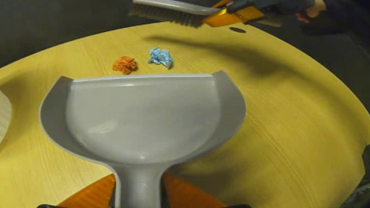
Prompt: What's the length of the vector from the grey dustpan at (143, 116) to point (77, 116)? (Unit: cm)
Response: approx 7.8 cm

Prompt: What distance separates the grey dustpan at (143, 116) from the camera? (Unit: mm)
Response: Close to 188 mm.

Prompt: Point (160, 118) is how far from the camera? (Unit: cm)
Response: Close to 19.0 cm.

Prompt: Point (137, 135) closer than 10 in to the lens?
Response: yes

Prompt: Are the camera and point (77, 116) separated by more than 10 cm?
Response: yes

